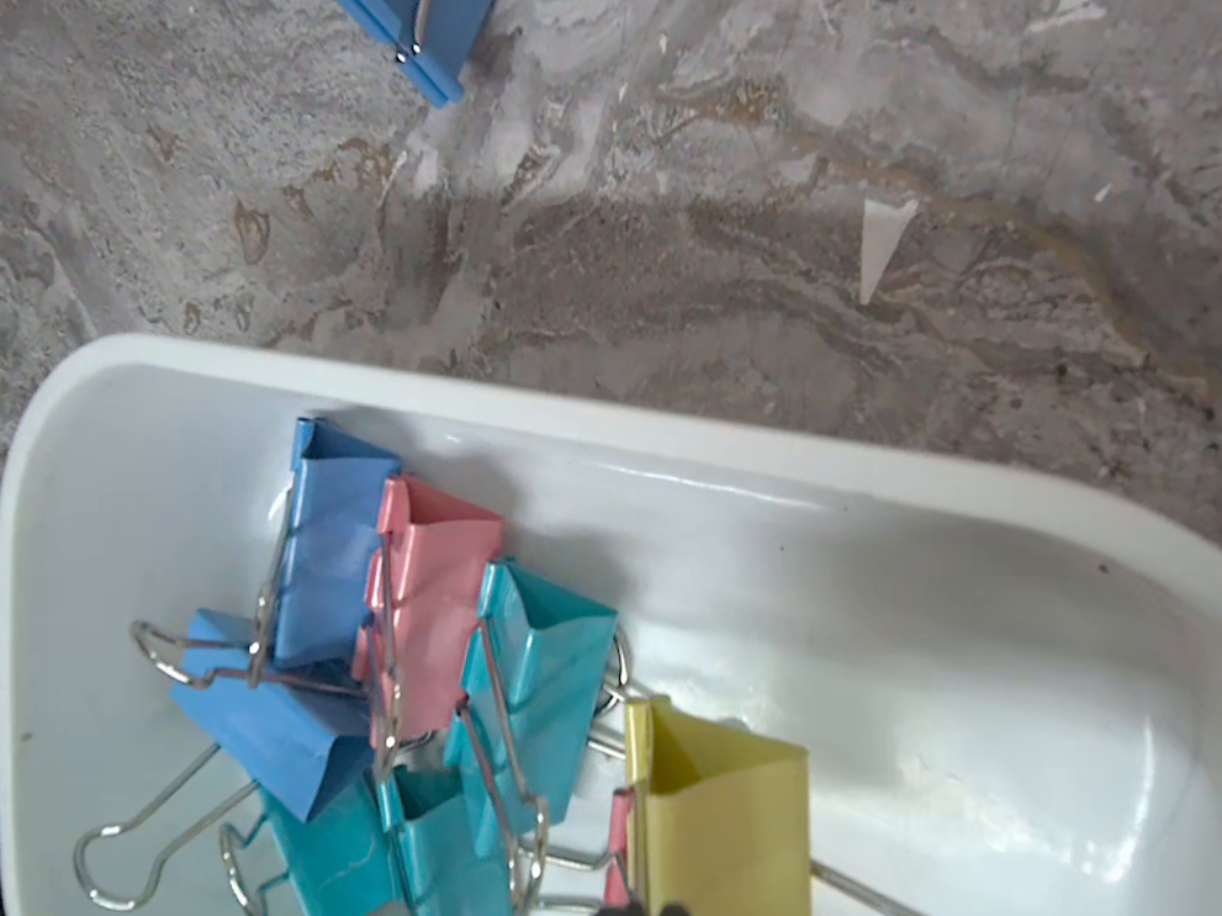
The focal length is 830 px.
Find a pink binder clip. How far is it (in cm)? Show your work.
Position in the image: (437, 551)
Endpoints: (369, 601), (474, 627)
Apparent size = √((474 − 369)² + (627 − 601)²) = 108 px
Real size ≈ 2.4 cm
Distance from the camera = focal length × real size / apparent size = 830 × 2.4 / 108 = 18.4 cm
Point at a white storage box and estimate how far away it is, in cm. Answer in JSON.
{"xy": [1103, 751], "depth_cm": 15.1}
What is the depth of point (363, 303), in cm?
21.5
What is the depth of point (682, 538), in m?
0.18
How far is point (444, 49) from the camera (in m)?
0.18
